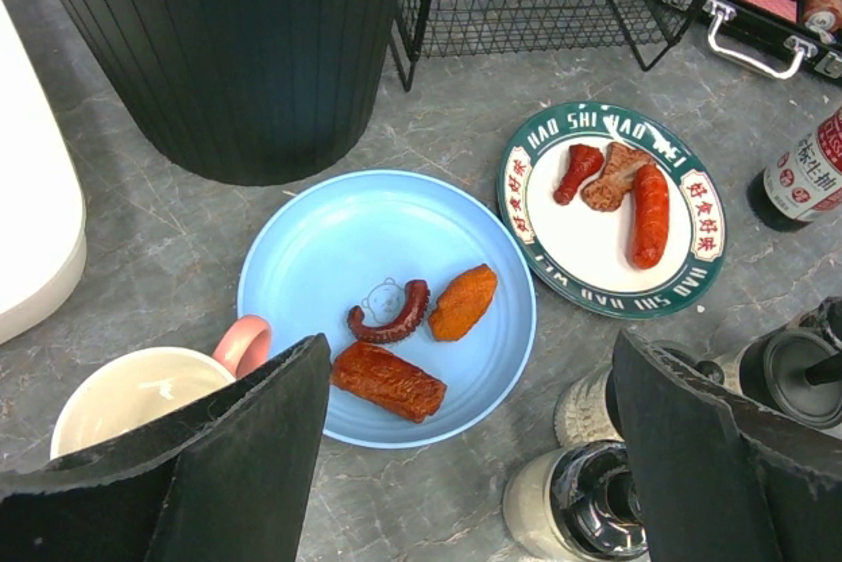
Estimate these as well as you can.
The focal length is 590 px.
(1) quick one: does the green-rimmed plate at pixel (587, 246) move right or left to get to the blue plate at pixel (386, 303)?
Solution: left
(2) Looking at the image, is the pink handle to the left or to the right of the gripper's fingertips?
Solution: left
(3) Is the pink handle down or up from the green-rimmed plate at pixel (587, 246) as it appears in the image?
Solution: down
